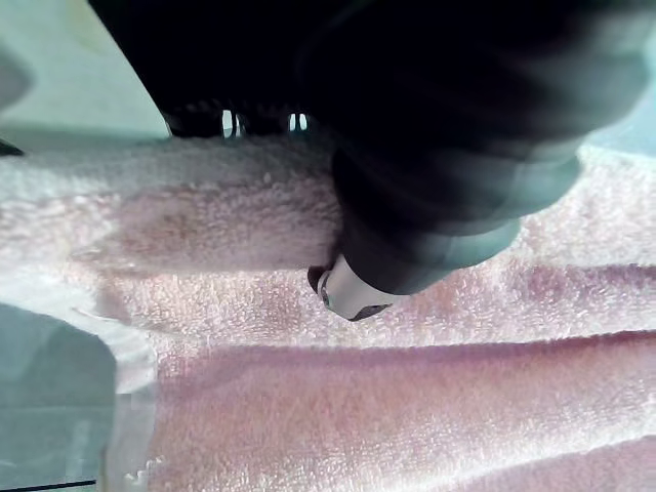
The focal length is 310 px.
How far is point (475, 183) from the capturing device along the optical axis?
0.067 m

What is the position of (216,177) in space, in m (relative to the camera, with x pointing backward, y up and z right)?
(-0.111, 0.028, -0.043)

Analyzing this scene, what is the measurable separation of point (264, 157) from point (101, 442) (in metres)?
0.155

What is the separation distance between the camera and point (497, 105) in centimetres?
4.4

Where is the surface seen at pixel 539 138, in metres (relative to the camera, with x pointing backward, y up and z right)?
(-0.066, 0.025, 0.043)

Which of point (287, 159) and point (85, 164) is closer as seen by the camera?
point (85, 164)

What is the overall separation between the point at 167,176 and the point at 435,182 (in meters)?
0.090

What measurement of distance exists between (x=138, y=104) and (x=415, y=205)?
0.071 metres

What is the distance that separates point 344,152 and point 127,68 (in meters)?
0.054

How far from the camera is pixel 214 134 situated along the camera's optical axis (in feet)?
0.326

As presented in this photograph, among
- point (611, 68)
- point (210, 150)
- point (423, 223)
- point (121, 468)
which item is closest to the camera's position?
point (611, 68)

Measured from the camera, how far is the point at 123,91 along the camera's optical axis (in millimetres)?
75

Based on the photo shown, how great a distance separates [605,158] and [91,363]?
23.2cm

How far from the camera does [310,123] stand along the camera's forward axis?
72 millimetres

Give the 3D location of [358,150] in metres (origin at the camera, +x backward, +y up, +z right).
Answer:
(-0.062, 0.021, 0.004)

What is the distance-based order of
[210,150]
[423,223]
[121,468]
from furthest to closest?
[121,468] > [210,150] > [423,223]

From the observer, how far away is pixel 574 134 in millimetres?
58

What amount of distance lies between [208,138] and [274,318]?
77mm

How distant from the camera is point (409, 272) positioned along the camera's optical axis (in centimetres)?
7.8

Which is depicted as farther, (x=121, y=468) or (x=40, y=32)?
(x=121, y=468)

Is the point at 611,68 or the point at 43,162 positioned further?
the point at 43,162

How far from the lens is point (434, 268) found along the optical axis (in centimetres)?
7.4

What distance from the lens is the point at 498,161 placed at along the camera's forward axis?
0.071 meters
